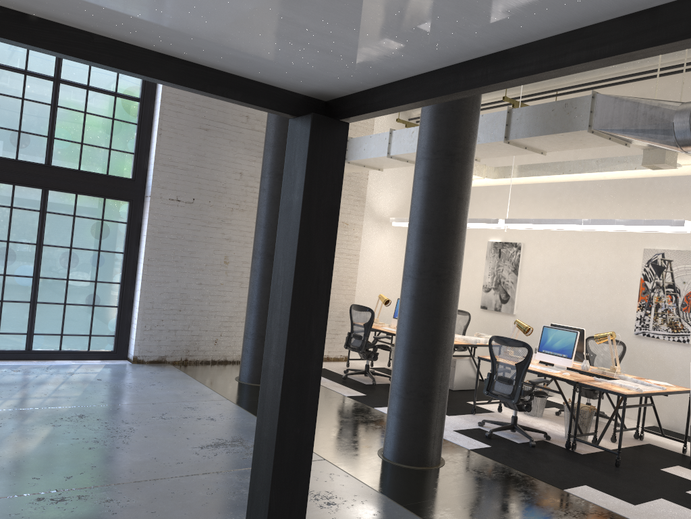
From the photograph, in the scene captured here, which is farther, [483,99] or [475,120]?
[483,99]

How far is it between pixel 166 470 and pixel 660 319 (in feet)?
21.4

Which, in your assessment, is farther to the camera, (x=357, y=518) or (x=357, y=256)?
(x=357, y=256)

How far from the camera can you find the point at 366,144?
7475 mm

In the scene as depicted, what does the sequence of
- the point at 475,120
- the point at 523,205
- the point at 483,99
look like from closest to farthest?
the point at 475,120, the point at 483,99, the point at 523,205

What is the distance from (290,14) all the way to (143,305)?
732cm

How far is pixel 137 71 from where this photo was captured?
1.83 m

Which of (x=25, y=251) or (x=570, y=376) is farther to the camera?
(x=25, y=251)

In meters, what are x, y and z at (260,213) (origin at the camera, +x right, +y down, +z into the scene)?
(-1.10, -0.72, 7.76)

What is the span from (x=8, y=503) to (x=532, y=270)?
801cm

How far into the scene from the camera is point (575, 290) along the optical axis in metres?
9.02

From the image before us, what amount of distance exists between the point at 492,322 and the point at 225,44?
915cm

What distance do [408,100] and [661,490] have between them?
498 cm

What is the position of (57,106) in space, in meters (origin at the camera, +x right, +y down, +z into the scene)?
(-3.71, -2.08, 7.69)

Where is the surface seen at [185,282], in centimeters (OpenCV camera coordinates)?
(-227, 20, 851)

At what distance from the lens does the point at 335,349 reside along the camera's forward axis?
33.1 ft

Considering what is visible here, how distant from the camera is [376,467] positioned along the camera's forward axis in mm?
5054

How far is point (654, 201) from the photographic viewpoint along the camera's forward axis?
814 centimetres

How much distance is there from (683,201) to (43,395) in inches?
315

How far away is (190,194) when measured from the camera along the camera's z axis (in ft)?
27.8

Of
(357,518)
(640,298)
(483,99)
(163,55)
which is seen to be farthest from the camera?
(483,99)

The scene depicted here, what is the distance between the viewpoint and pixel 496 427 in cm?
687

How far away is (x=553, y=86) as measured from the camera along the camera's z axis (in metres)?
8.45
